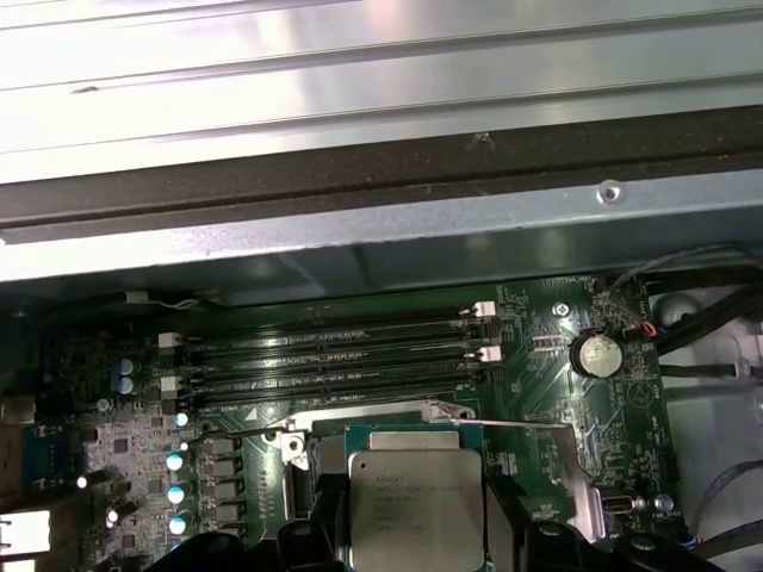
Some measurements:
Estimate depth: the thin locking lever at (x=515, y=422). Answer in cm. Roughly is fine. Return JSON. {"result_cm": 22}
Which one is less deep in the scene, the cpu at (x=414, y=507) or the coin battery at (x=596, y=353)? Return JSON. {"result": "cpu"}
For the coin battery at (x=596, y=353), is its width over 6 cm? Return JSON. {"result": false}
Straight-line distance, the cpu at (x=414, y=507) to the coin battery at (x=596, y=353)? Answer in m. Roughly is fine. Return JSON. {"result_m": 0.12}
